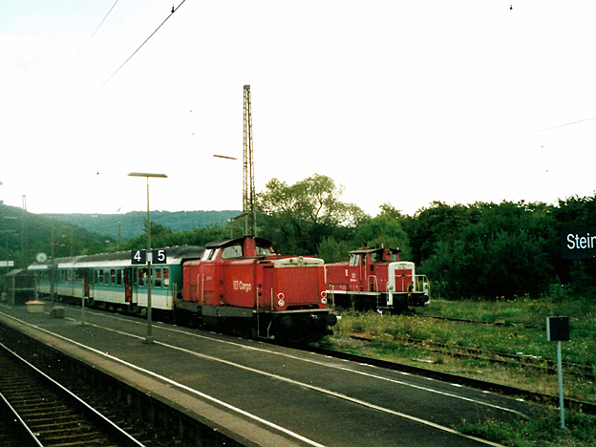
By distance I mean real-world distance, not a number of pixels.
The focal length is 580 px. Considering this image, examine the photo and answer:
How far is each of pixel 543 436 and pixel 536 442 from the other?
0.43m

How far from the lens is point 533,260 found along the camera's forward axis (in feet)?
114

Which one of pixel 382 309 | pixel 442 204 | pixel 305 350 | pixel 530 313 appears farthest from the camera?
pixel 442 204

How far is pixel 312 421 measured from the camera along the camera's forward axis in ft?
31.7

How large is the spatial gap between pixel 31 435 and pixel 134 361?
5790mm

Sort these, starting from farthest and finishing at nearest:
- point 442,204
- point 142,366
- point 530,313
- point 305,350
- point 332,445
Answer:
point 442,204 → point 530,313 → point 305,350 → point 142,366 → point 332,445

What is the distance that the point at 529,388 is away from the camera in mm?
11845

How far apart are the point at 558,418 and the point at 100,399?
960 centimetres

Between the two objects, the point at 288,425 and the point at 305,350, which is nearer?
the point at 288,425

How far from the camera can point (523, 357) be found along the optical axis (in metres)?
15.0

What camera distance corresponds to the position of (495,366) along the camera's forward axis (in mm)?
14545

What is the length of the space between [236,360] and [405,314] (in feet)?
45.8

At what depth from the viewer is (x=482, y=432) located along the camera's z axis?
861 cm

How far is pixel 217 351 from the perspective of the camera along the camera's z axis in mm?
17547

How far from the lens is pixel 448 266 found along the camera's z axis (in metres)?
38.9

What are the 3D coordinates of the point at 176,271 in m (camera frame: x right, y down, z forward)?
(-5.67, 2.25, 27.12)

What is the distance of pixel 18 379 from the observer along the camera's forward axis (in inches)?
644

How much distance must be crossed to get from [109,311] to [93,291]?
11.0 feet

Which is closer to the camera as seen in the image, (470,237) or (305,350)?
(305,350)

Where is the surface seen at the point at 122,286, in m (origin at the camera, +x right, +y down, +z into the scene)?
(-10.20, 3.64, 33.94)

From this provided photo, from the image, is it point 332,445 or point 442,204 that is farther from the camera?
point 442,204

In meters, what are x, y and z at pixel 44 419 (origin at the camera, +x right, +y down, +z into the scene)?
(-5.04, 3.90, 11.62)

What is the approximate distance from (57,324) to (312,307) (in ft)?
49.5
